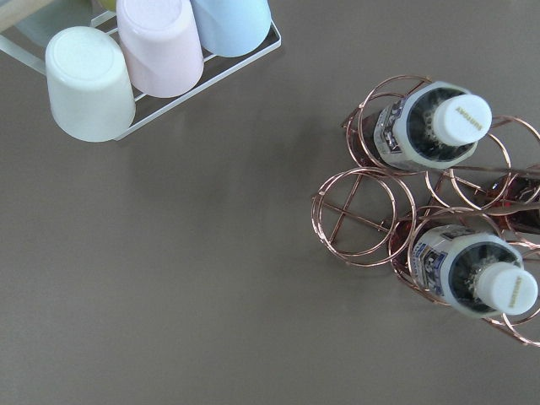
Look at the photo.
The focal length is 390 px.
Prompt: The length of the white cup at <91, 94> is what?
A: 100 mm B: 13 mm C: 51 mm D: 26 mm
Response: A

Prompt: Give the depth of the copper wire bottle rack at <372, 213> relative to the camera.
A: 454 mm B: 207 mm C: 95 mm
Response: A

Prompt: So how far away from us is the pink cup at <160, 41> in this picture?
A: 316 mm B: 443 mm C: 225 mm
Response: A

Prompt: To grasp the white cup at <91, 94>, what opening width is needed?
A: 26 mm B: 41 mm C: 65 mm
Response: C

